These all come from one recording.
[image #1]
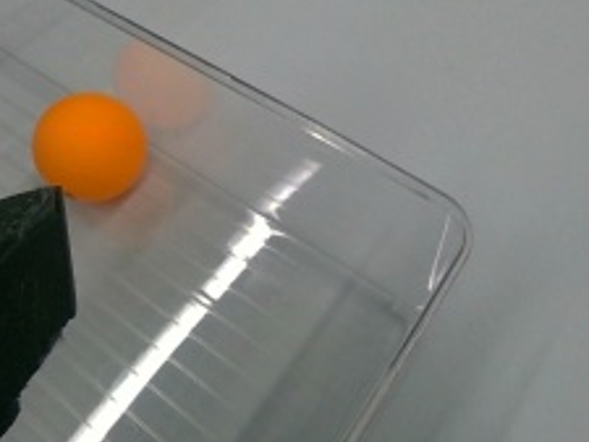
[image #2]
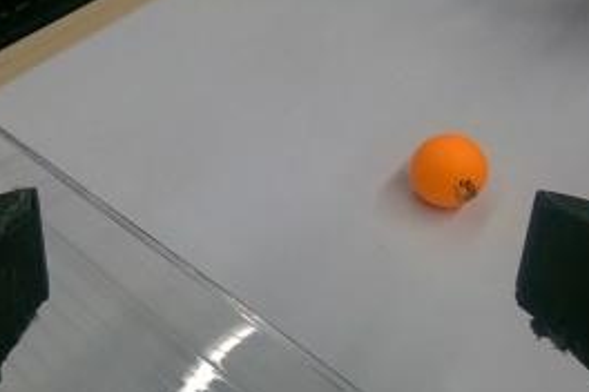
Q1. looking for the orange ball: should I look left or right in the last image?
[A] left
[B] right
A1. B

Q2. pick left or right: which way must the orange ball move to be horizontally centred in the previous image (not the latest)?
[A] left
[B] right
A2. B

